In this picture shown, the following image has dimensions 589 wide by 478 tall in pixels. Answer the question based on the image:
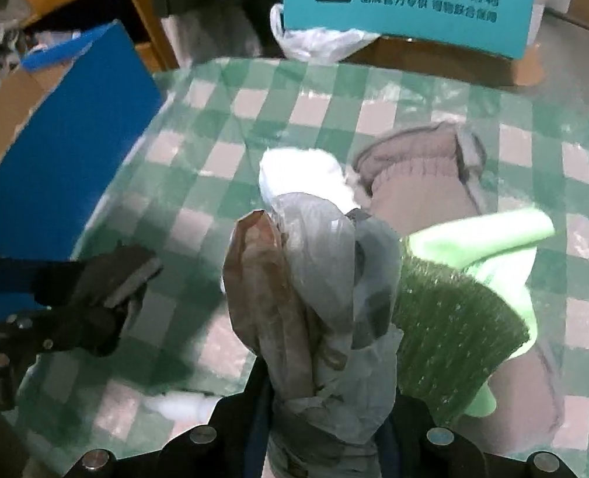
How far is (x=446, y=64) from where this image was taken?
46.0 centimetres

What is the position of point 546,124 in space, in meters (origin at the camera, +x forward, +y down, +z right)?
(0.243, -0.106, 0.211)

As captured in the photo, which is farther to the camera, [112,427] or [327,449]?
[112,427]

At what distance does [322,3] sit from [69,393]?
53.0cm

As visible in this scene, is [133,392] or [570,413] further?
[133,392]

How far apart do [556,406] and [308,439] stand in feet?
0.532

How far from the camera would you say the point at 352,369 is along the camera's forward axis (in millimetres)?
80

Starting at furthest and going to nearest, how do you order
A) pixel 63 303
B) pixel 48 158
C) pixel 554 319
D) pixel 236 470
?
pixel 48 158 → pixel 554 319 → pixel 63 303 → pixel 236 470

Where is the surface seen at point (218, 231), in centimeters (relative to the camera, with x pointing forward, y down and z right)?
(26.1, -0.6, -5.6)

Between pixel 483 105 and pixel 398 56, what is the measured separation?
0.847 feet

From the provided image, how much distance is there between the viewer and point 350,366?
0.080 metres

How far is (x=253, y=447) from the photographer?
0.074 meters

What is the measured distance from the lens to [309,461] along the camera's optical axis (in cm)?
8.9

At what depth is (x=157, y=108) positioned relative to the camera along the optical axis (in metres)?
0.342

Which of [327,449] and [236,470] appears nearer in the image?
[236,470]

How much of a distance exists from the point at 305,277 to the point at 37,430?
0.265 metres

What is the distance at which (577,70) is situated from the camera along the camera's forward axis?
80.6 cm

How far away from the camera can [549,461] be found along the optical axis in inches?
2.10

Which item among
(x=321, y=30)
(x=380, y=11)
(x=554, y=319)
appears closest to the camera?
(x=554, y=319)

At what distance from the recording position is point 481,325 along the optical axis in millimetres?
127

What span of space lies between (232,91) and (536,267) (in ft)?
0.984

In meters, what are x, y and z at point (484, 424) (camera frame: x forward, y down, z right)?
(0.154, 0.097, 0.101)

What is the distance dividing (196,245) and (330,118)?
15.1 centimetres
